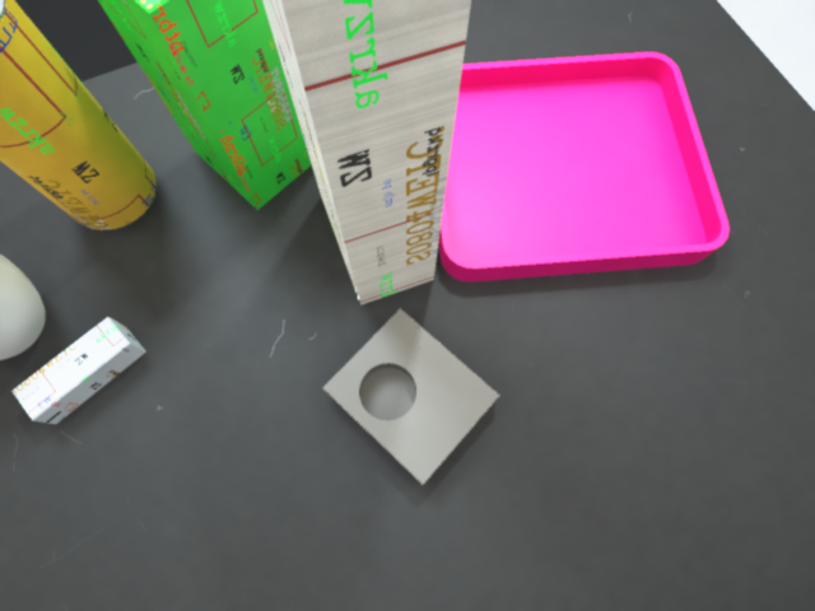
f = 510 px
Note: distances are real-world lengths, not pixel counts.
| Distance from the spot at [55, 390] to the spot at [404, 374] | 6.9 inches |
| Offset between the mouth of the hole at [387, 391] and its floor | 0.5 inches |
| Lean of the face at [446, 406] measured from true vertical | 90° |
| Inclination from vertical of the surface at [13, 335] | 11° |
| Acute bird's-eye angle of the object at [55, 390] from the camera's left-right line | 44° |
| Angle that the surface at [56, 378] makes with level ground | 0° |
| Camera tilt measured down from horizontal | 71° |
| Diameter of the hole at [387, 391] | 1.1 inches |
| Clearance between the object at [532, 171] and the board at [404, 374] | 1.5 inches |
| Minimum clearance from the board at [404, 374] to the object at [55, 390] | 4.1 inches |
